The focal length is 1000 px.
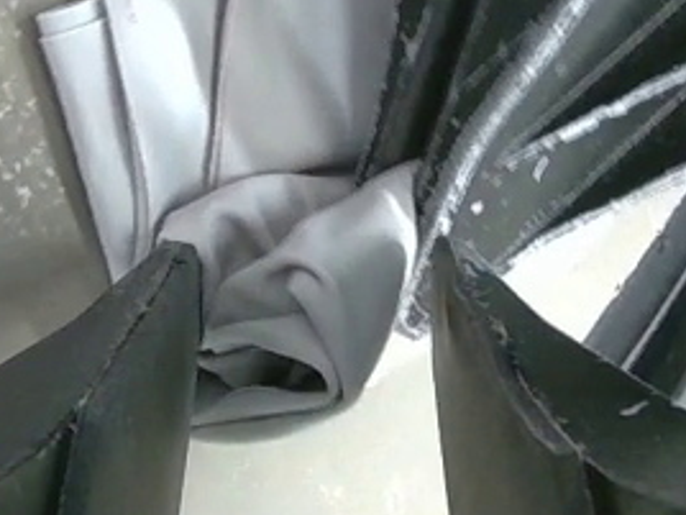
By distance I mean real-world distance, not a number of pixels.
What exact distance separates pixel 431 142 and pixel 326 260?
25 millimetres

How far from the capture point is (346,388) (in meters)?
0.159

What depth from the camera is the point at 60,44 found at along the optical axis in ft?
0.478

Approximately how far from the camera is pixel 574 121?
15.4cm

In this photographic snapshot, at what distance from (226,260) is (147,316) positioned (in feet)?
0.158

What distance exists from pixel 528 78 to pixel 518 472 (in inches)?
2.86

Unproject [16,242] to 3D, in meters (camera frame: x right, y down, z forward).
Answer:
(-0.048, -0.002, 0.145)

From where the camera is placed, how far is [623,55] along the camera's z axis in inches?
6.02

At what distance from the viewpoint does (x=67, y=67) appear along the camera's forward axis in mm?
147

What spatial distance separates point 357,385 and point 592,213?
0.050m

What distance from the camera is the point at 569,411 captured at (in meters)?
0.087

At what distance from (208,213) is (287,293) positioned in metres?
0.019

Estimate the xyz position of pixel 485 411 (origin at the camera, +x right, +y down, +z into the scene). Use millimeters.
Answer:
(13, 14, 97)

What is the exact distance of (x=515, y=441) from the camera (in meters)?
0.083

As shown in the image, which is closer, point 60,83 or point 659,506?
point 659,506

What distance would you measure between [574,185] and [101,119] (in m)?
0.079

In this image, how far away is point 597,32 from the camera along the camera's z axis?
5.77 inches

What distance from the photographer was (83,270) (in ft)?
0.502

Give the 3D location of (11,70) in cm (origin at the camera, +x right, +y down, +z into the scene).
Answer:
(-4.8, -2.7, 14.1)
